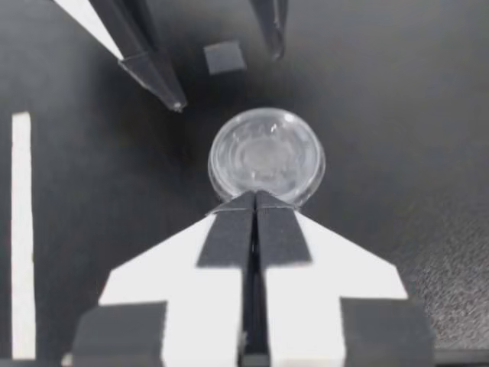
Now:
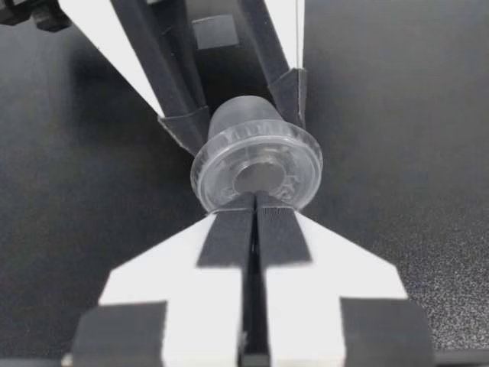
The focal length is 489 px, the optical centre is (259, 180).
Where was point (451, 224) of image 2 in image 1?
[451, 219]
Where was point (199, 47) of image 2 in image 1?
[211, 72]
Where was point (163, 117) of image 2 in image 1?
moved
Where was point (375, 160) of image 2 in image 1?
[378, 165]
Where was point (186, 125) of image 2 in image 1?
moved
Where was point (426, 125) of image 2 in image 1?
[423, 130]
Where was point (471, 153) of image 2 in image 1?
[467, 153]
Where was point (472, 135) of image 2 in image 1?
[466, 136]
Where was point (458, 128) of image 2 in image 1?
[453, 130]
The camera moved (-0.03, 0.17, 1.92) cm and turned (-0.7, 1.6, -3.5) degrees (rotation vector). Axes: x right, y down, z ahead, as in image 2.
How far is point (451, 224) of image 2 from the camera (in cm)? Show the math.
Same point in image 1: (451, 219)
Lens distortion: small
Corrected for the turn = (451, 219) rotated by (0.7, -1.6, 3.5) degrees = (433, 224)
Shift in x = 433 - 451 = -18 px
Pixels from centre = 433 - 259 = 174 px
Depth = (focal length × move right - pixels from centre × move ahead) / shift = (489 × (-0.03) - 174 × 1.92) / (-18) = (-14.67 - 334.08) / (-18) = -348.75 / (-18) = 19.4 cm
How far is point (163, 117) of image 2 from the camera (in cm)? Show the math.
Same point in image 1: it moved, so can't triangulate
Depth by eye ≈ 15.7 cm
